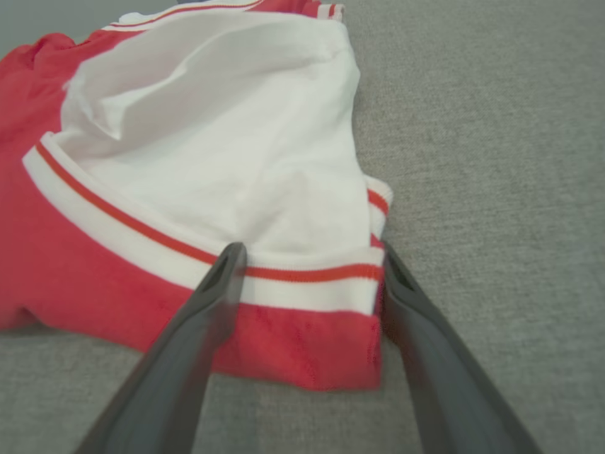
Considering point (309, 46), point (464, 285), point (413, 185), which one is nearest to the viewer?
point (464, 285)

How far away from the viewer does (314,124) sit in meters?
0.125

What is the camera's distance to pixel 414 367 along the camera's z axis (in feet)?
0.236

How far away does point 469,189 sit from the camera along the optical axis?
0.365 ft

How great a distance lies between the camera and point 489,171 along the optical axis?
0.114 metres

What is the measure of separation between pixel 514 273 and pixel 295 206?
70 millimetres

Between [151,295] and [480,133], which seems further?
[480,133]

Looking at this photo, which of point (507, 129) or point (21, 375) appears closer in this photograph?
point (21, 375)

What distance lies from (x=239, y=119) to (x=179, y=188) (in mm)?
40

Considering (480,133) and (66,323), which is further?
(480,133)

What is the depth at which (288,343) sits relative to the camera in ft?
0.286

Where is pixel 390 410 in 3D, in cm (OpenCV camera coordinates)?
(2.3, 4.8, 8.0)

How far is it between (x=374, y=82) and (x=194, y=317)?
13.6 cm

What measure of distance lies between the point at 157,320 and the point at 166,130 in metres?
0.078

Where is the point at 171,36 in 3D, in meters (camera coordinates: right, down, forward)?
(-0.054, -0.079, 0.125)

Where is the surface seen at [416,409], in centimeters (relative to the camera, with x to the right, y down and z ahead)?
(2.6, 4.1, 7.0)

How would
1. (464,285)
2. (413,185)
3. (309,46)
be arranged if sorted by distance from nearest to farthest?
(464,285) → (413,185) → (309,46)

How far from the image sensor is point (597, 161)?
111 millimetres

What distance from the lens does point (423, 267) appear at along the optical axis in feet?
0.324

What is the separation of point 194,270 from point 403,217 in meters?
0.073

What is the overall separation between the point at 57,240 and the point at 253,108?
3.65 inches

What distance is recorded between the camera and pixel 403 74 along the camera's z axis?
153 mm

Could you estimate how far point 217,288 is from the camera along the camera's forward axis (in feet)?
0.274
